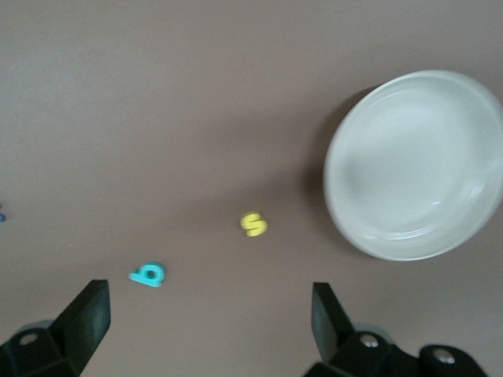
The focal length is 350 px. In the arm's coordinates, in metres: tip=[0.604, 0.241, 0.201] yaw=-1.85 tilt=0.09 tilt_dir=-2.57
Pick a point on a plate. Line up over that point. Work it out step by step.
Plate: pixel (418, 162)
Going straight down, the gripper lands at: (211, 188)
Gap right in the image: about 0.224 m
Gap up in the image: about 0.023 m
Image right, in the arm's axes = (cos(yaw), sin(yaw)) = (cos(-1.85), sin(-1.85)) = (-0.276, -0.961)
Image up, in the arm's axes = (-sin(yaw), cos(yaw)) = (0.961, -0.276)
Move = gap right * image right + gap up * image up = 0.224 * (-0.276, -0.961) + 0.023 * (0.961, -0.276) = (-0.040, -0.222) m
Target = tip + move = (0.604, 0.241) + (-0.040, -0.222) = (0.564, 0.019) m
Length of the move = sqrt((-0.040)^2 + (-0.222)^2) = 0.226 m
Lined up before moving (within 0.02 m)? 0.226 >= 0.02, so no
